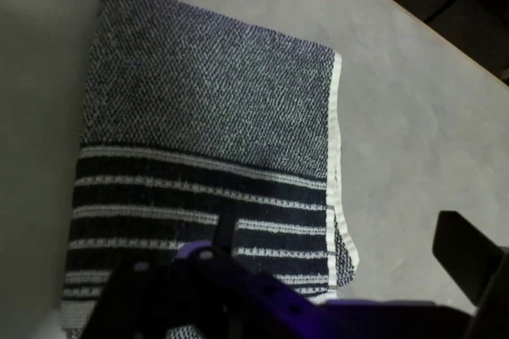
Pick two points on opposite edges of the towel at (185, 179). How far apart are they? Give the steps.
True size ~ 21.1 cm
Edge pixels: (76, 169), (340, 194)
Size in pixels = sqrt((340 - 76)**2 + (194 - 169)**2) = 265 px
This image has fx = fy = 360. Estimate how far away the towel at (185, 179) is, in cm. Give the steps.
Distance from the camera = focal length * true size / size in pixels = 360 * 21.1 / 265 = 28.7 cm
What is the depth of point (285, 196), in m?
0.294
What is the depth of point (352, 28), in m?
0.411
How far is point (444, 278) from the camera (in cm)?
40.6
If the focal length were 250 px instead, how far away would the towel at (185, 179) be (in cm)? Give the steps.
Distance from the camera = focal length * true size / size in pixels = 250 * 21.1 / 265 = 19.9 cm
